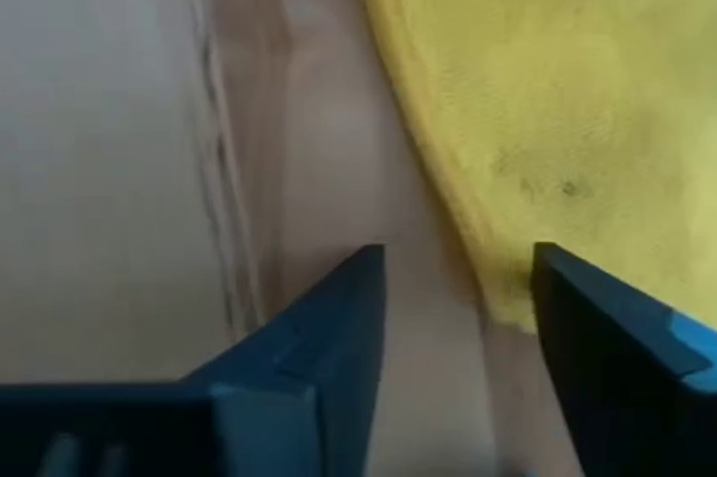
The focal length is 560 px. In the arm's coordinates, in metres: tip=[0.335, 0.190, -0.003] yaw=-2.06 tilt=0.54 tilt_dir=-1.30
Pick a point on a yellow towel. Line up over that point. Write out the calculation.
Yellow towel: at (661, 33)
Spot straight below the gripper: (449, 263)
Offset right in the picture ≈ 0.046 m
Offset up in the picture ≈ 0.049 m
Picture right, in the arm's axes = (cos(yaw), sin(yaw)) = (cos(-2.06), sin(-2.06)) = (-0.470, -0.883)
Picture up, in the arm's axes = (-sin(yaw), cos(yaw)) = (0.883, -0.470)
Move = offset right × picture right + offset up × picture up = 0.046 × (-0.470, -0.883) + 0.049 × (0.883, -0.470) = (0.022, -0.064) m
New position = tip + move = (0.335, 0.190) + (0.022, -0.064) = (0.357, 0.126) m
Length of the move = √(0.022² + (-0.064)²) = 0.068 m
Lined up to begin with (within 0.02 m)? 0.068 ≥ 0.02, so no
